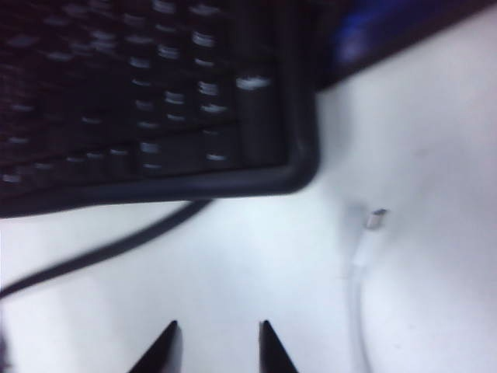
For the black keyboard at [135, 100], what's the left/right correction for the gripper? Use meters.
left: 0.050
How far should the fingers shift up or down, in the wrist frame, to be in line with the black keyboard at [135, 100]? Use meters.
up: 0.028
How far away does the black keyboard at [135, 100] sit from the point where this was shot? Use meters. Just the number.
0.170
